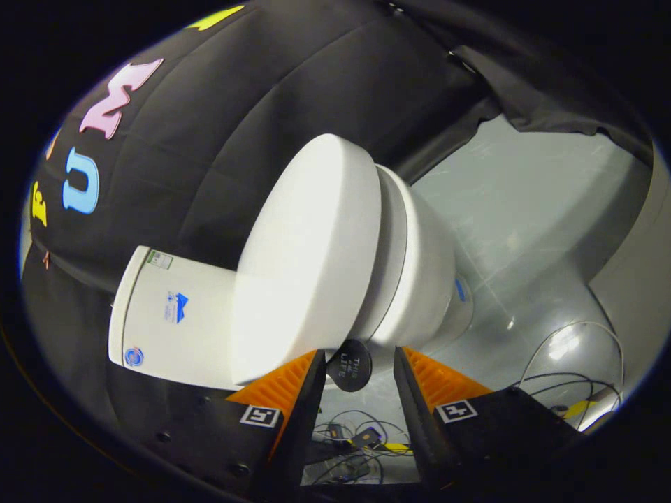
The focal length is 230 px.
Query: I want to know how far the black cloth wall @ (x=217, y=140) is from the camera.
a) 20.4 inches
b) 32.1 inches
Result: a
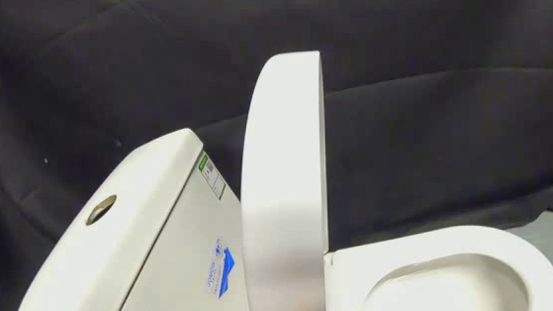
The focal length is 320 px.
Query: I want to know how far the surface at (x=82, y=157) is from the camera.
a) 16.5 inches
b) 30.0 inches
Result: b
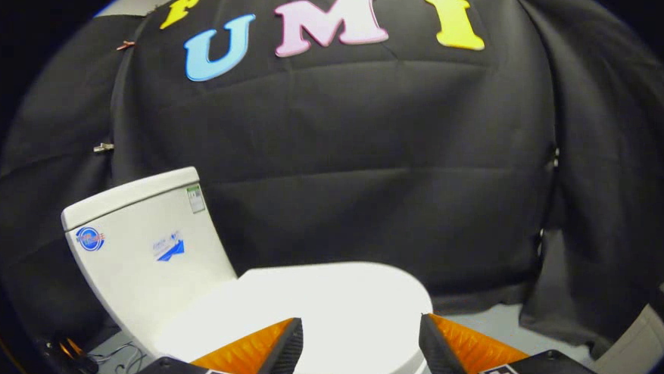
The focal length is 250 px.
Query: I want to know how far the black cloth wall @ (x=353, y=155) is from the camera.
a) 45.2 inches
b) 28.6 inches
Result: b
